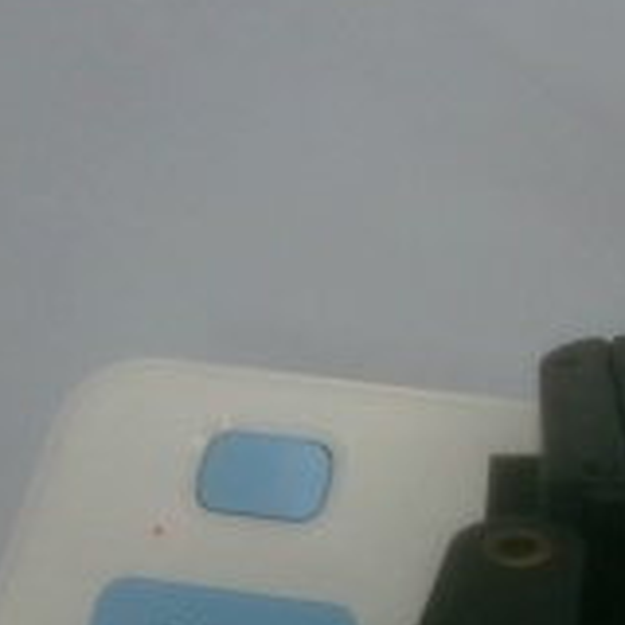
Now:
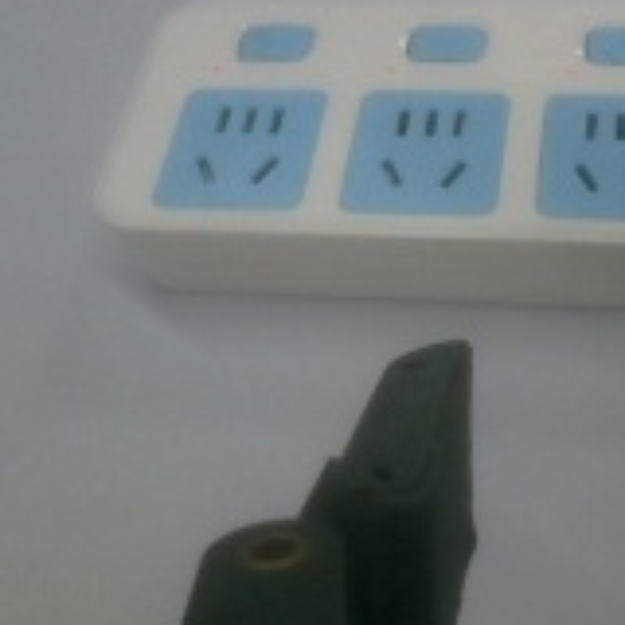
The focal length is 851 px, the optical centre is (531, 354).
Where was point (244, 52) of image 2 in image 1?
[209, 493]
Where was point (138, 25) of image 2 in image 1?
[53, 295]
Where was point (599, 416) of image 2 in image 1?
out of view
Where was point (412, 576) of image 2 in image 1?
on the gripper
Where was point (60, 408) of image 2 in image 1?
out of view
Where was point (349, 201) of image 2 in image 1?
out of view
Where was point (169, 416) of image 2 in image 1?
out of view
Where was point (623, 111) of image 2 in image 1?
out of view
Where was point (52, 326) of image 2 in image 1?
out of view
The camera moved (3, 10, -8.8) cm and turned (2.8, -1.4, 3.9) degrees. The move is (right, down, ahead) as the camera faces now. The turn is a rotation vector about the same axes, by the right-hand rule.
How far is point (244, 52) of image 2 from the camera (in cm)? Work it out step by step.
Same point in image 1: (209, 493)
Lens distortion: small
With the camera's turn undone = (209, 493) rotated by (-2.8, 1.4, -3.9) degrees = (241, 556)
Disparity in y = 556 - 52 = 504 px
Pixels from centre = 556 - 354 = 202 px
Depth = (focal length × move down - pixels from centre × move ahead) / disparity = (851 × 10 - 202 × (-8.8)) / 504 = (8510 - (-1777.6)) / 504 = 10287.6 / 504 = 20.4 cm
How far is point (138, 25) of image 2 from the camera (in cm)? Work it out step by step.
Same point in image 1: (53, 295)
Lens distortion: small
With the camera's turn undone = (53, 295) rotated by (-2.8, 1.4, -3.9) degrees = (79, 369)
Disparity in y = 369 - 25 = 344 px
Pixels from centre = 369 - 354 = 15 px
Depth = (focal length × move down - pixels from centre × move ahead) / disparity = (851 × 10 - 15 × (-8.8)) / 344 = (8510 - (-132)) / 344 = 8642 / 344 = 25.1 cm
